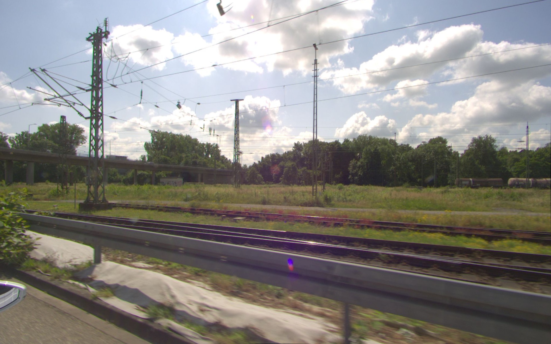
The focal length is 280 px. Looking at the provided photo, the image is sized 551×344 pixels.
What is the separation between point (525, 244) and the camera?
8865 mm

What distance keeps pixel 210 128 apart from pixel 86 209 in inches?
758

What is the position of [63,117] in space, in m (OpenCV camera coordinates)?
(-25.33, -6.81, 33.65)

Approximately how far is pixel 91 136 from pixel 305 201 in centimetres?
1538

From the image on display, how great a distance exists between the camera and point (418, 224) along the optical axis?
11.9 m

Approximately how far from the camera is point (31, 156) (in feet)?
224

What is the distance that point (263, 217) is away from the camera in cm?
1395

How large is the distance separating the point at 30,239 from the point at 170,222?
611 centimetres

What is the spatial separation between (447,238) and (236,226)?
7478mm

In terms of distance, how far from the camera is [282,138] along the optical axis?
33.4m

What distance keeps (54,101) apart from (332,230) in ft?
55.2

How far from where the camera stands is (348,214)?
1532 cm

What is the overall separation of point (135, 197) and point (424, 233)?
26.6m

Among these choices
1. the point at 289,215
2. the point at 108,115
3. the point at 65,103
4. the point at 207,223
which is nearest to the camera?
the point at 207,223

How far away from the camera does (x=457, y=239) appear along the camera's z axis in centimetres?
898

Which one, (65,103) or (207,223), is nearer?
(207,223)

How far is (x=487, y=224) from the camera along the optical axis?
1239 centimetres

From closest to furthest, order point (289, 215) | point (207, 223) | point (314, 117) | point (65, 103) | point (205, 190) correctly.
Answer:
point (207, 223), point (289, 215), point (65, 103), point (314, 117), point (205, 190)

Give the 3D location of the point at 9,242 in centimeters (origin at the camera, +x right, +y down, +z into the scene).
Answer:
(-465, 109, 492)

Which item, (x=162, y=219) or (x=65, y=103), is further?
(x=65, y=103)

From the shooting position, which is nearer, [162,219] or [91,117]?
[162,219]

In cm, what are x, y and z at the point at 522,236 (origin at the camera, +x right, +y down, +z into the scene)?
(807, 185, 922)

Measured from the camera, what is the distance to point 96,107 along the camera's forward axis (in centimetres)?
1769
